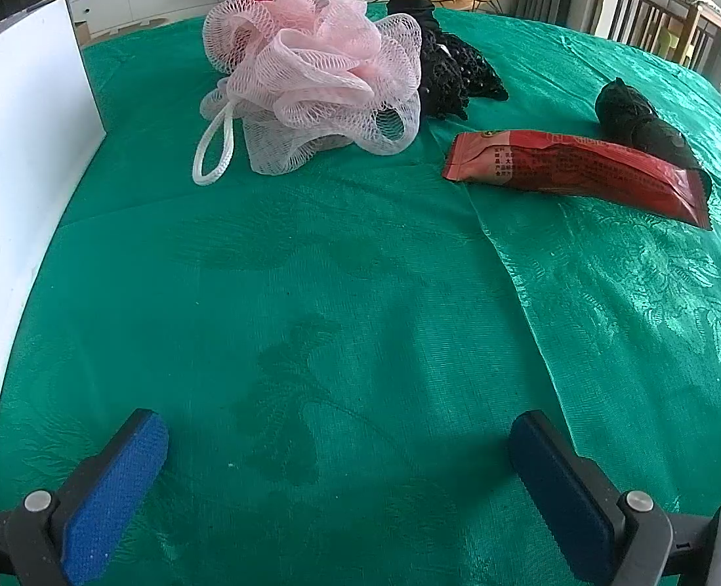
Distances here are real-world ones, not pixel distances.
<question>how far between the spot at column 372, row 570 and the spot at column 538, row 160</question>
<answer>My estimate is 6.5 in.</answer>
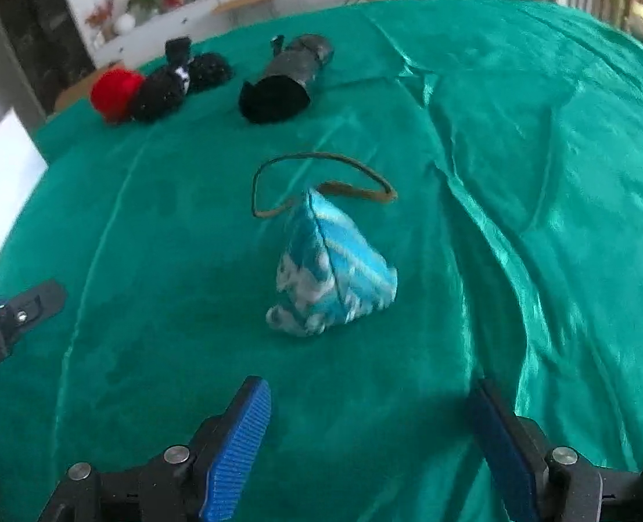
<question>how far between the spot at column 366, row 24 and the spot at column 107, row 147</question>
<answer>My estimate is 12.5 in.</answer>
